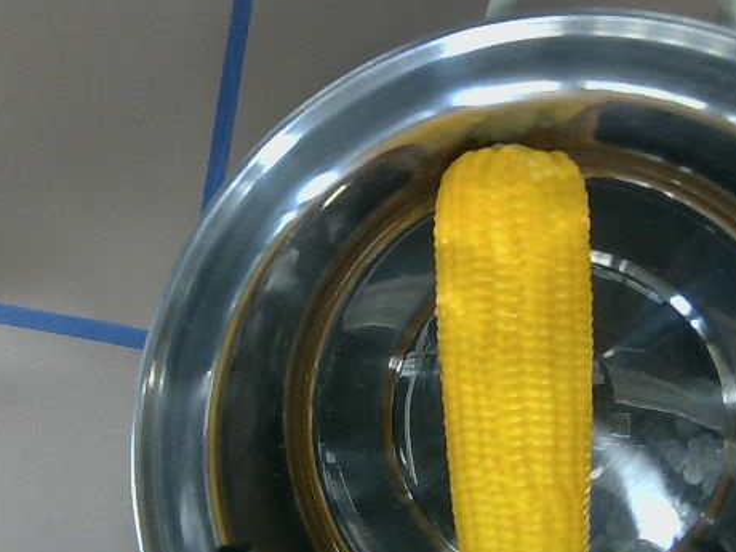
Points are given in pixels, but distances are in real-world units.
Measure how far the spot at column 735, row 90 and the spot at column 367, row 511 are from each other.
approx. 7.7 inches
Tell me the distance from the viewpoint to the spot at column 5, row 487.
approx. 14.8 inches
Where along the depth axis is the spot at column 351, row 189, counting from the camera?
approx. 9.0 inches
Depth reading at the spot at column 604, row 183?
approx. 10.1 inches
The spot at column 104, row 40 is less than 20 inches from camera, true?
yes
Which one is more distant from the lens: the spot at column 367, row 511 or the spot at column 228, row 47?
the spot at column 228, row 47
